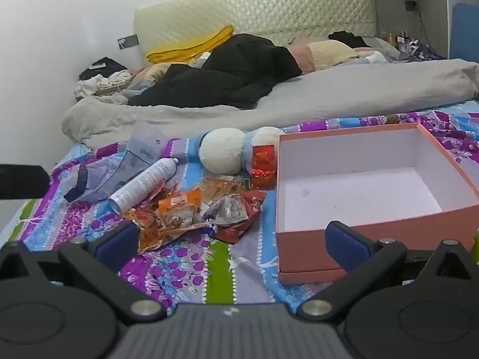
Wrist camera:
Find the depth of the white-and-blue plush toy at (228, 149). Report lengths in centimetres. 69.9 cm.
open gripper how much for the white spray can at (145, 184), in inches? 2.4 in.
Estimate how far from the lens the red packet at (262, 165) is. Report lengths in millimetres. 664 mm.
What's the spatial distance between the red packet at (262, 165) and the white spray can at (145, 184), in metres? 0.292 m.
